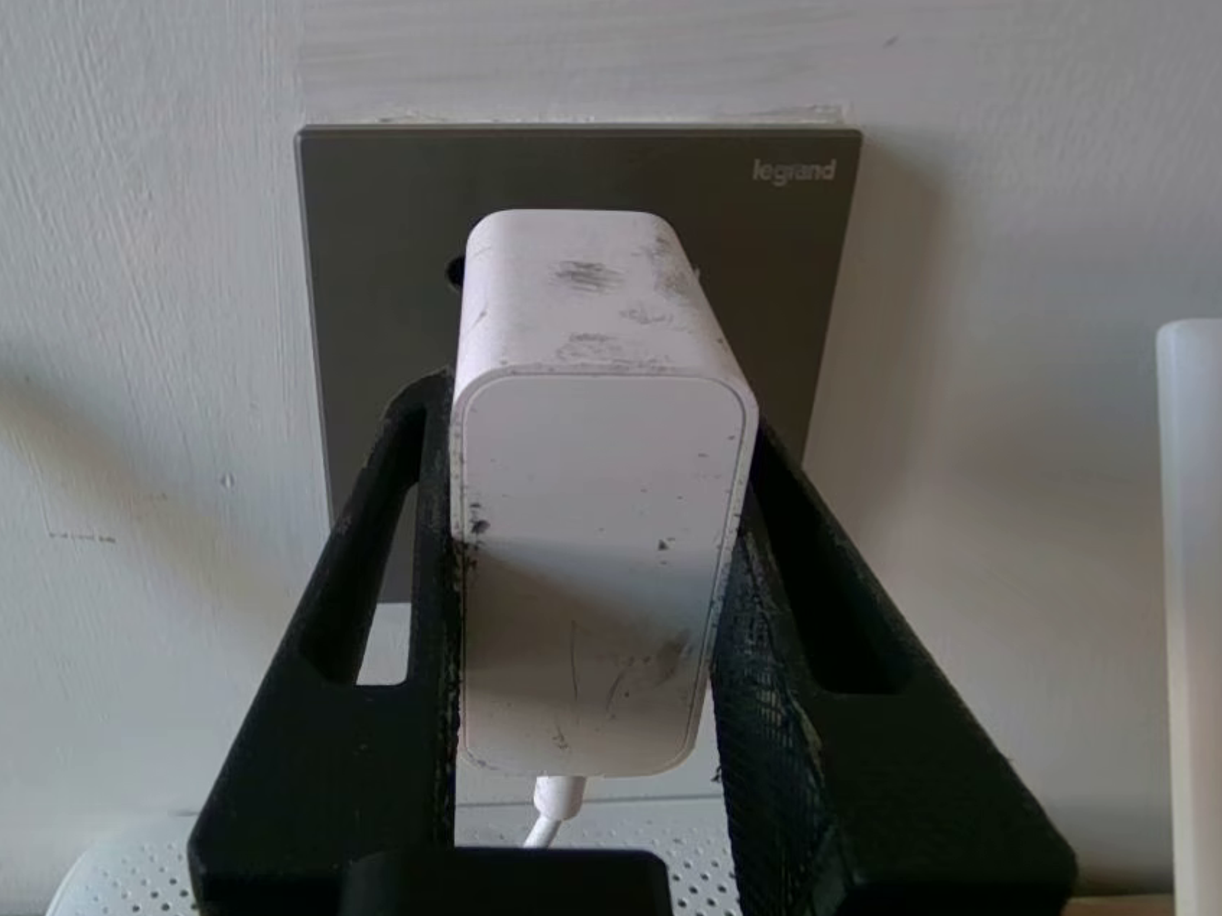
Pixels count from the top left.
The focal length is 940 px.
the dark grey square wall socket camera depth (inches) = 6.0
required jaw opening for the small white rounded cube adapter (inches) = 1.2
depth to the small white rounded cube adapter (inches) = 3.8
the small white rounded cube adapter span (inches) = 2.9
